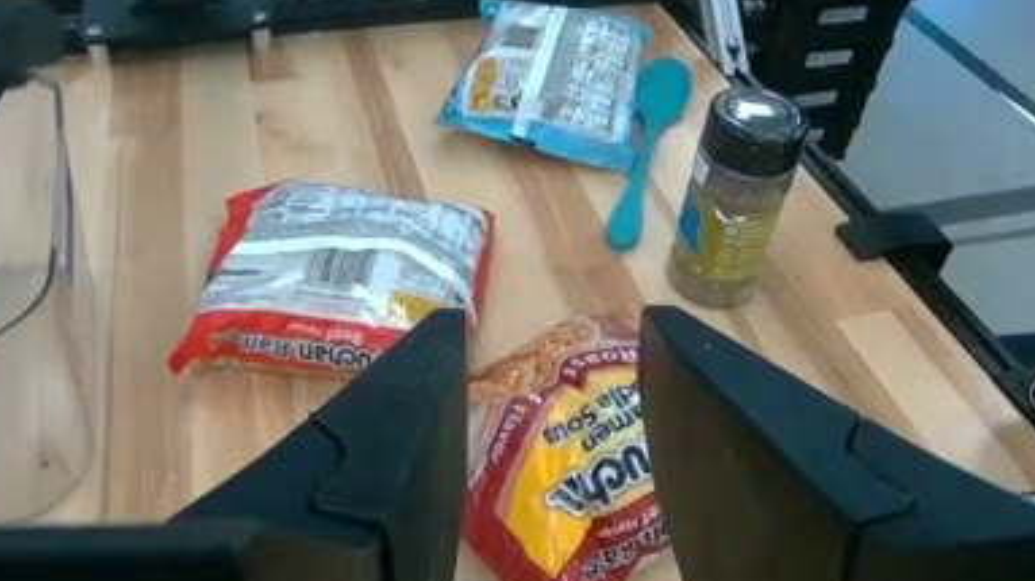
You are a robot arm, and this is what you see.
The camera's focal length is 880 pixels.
For an observer opposite the camera and looking at it, does the packet at pixel 544,93 appear to the right of the spice bottle at pixel 755,125?
=> yes
If you packed items into a bag while scanning the picture left to right, would the packet at pixel 544,93 go in after the spice bottle at pixel 755,125?
=> no
